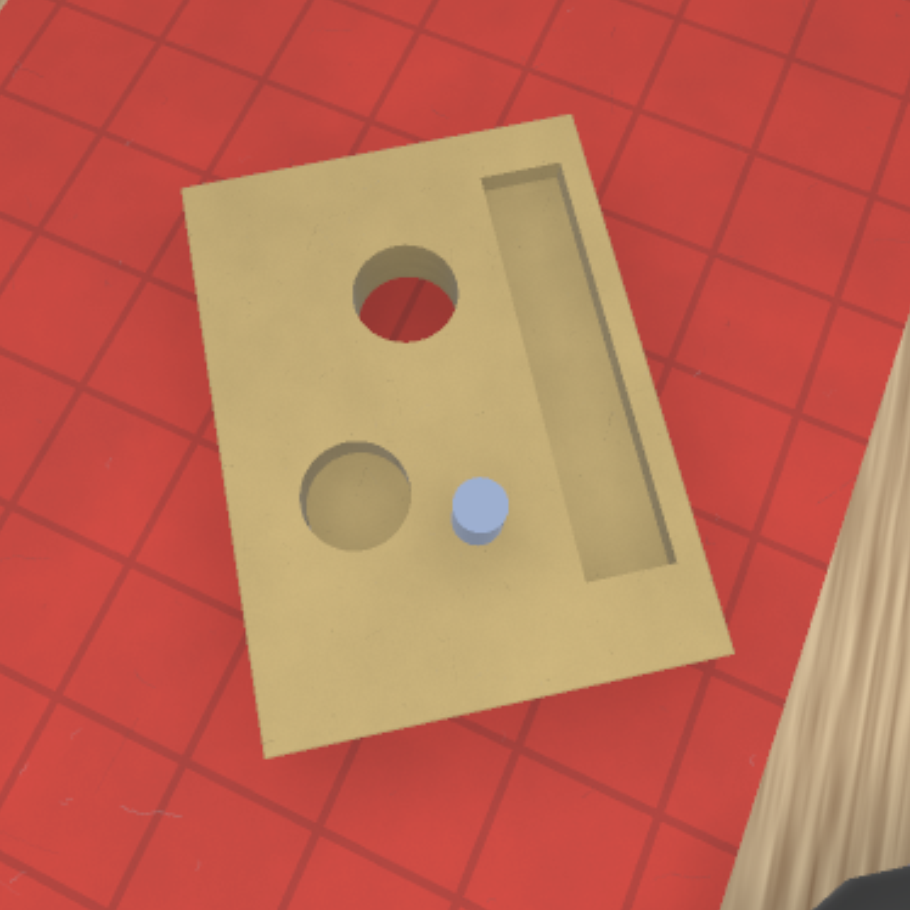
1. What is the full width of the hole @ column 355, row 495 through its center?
around 0.036 m
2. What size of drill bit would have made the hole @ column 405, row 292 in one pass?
around 0.037 m
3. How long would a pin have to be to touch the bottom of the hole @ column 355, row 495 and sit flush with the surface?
around 0.016 m
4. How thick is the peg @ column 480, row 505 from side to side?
around 0.017 m
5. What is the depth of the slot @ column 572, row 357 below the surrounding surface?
around 0.010 m
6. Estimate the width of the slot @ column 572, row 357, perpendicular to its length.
around 0.030 m
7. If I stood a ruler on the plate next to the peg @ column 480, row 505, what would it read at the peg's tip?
around 0.025 m
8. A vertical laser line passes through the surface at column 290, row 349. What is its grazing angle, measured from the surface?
around 90°
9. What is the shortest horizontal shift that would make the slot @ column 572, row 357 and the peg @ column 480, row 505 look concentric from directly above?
around 0.064 m
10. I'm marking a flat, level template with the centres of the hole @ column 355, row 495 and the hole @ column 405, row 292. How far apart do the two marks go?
around 0.072 m
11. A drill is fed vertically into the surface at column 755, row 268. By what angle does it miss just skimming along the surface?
around 90°
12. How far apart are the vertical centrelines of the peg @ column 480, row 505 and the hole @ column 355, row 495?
around 0.040 m
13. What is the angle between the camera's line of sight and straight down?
around 14°
